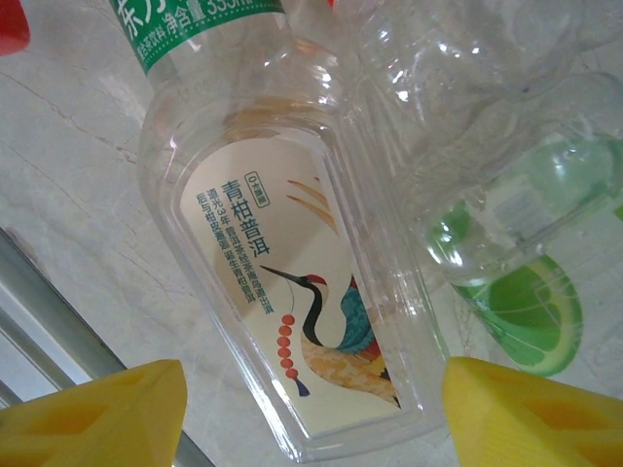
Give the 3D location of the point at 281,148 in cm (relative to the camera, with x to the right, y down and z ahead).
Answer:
(-0.5, -1.8, 8.0)

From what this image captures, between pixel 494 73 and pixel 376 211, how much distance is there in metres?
0.060

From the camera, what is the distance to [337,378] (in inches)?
3.73

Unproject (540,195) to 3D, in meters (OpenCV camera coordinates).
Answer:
(0.051, -0.009, 0.083)

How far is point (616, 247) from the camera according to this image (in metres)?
0.082

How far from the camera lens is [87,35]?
12.9 centimetres

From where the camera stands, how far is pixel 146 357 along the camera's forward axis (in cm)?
17.0

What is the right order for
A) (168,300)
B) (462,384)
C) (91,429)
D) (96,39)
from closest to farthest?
(91,429)
(462,384)
(96,39)
(168,300)

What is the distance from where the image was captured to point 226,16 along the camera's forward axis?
0.271 feet

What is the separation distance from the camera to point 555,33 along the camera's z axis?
0.395 ft

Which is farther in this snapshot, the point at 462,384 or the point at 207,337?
the point at 207,337

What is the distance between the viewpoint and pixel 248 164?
8.1 centimetres

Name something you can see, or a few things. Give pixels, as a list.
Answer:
- clear bottle (283,292)

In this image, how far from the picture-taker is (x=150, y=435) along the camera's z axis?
0.075 m

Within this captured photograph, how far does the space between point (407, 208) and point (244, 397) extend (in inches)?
4.37

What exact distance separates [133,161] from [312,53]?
7.6 cm

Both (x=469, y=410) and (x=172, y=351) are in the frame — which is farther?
(x=172, y=351)

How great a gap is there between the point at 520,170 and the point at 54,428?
0.106 metres
